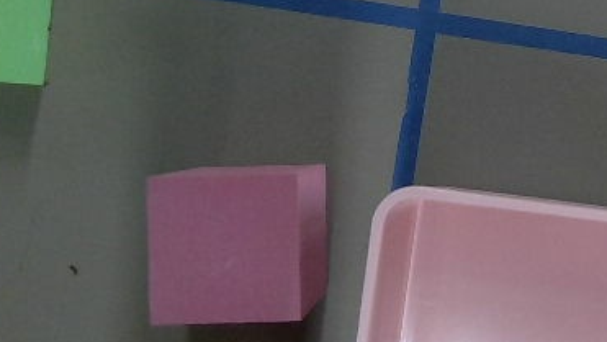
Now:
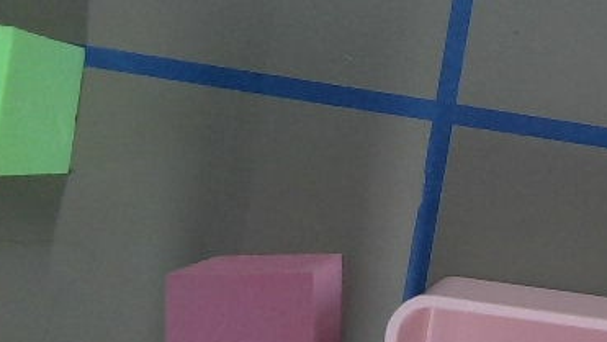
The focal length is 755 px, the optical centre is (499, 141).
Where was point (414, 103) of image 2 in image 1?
[397, 12]
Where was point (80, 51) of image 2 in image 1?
out of view
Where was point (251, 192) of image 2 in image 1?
[231, 103]
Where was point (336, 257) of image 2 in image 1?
[319, 167]
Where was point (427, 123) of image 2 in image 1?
[410, 32]
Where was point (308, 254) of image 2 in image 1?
[291, 165]
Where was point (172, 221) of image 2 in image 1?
[152, 133]
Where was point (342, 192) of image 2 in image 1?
[325, 102]
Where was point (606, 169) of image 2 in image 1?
[591, 77]
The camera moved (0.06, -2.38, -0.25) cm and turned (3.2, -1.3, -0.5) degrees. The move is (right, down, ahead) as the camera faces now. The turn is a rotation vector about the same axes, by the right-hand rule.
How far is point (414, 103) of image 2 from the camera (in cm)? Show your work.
Same point in image 1: (397, 12)
Lens distortion: small
Without the rotation = (397, 12) rotated by (-3.2, 1.3, 0.5) degrees = (416, 55)
Disparity in y = 55 - 103 = -48 px
Pixels from centre = 55 - 141 = -86 px
Depth = (focal length * move down - pixels from centre * move ahead) / disparity = (755 * (-2.38) - (-86) * (-0.25)) / (-48) = (-1796.9 - 21.5) / (-48) = -1818.4 / (-48) = 37.9 cm
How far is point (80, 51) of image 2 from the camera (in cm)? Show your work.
Same point in image 1: out of view, so can't triangulate
Depth by eye ≈ 36.2 cm
